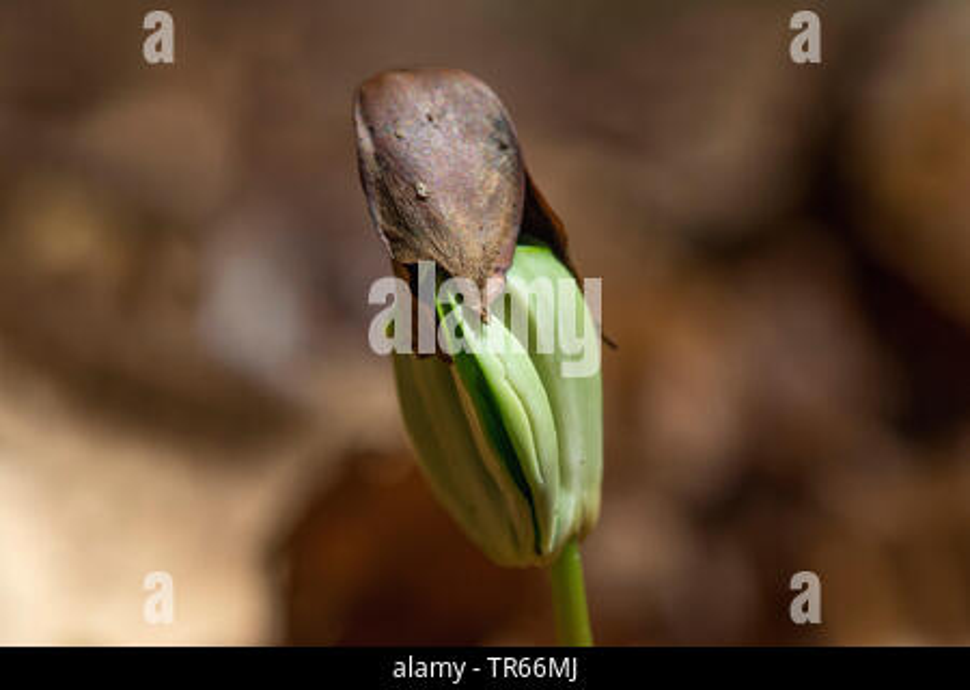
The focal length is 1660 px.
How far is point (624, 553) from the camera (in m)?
0.137
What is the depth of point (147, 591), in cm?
12.7
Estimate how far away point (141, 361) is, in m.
0.138
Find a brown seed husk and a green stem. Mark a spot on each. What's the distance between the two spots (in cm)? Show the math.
Brown seed husk: at (447, 175), depth ≈ 9.4 cm
Green stem: at (570, 598), depth ≈ 10.4 cm
Gap in the image plane ≈ 2.7 cm
Depth gap = 10.4 - 9.4 = 1.0 cm
Distance = √(gap in the image plane² + depth gap²) = √(2.7² + 1.0²) = 2.9 cm
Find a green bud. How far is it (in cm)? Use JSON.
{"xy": [511, 417], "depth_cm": 9.5}
